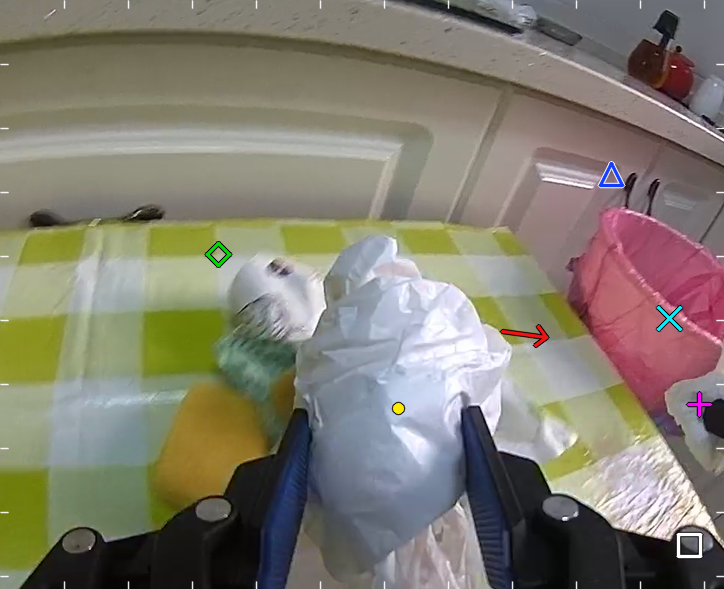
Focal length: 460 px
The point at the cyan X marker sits 33.1 cm from the camera.
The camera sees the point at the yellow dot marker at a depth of 10.0 cm.
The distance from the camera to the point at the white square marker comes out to 5.7 cm.
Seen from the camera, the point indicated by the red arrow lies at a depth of 37.5 cm.
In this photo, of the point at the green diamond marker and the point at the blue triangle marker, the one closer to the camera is the point at the green diamond marker.
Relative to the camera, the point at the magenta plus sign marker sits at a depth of 19.4 cm.
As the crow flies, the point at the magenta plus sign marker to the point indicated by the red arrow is 18.4 cm.
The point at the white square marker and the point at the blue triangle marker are 58.8 cm apart.
